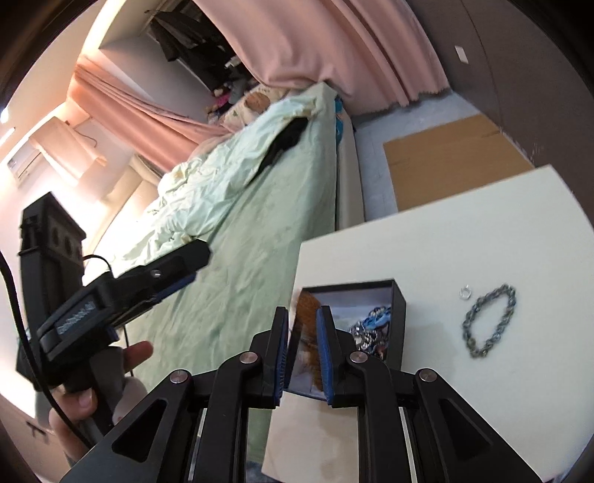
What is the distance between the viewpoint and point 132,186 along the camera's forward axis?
1841 millimetres

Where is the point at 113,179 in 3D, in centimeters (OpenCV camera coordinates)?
(-191.4, -78.3, 166.1)

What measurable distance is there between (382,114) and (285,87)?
726 mm

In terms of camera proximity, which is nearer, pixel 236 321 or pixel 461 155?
pixel 236 321

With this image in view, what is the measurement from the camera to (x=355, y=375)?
69 millimetres

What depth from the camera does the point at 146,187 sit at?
1.965 meters

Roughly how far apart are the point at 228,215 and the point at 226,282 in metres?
0.276

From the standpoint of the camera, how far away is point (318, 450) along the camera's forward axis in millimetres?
185

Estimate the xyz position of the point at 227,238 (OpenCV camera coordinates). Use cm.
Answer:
(-19.9, -4.8, 60.5)

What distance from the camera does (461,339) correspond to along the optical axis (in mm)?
173

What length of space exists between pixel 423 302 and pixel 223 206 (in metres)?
0.671

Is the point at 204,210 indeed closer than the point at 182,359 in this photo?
No

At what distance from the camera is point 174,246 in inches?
31.77

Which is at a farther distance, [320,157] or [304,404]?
[320,157]

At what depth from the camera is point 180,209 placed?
81.0 cm

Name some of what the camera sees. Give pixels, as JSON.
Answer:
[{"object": "orange beaded bracelet", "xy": [307, 316]}]

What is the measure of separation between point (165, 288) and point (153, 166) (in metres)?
2.598

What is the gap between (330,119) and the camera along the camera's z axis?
0.873m
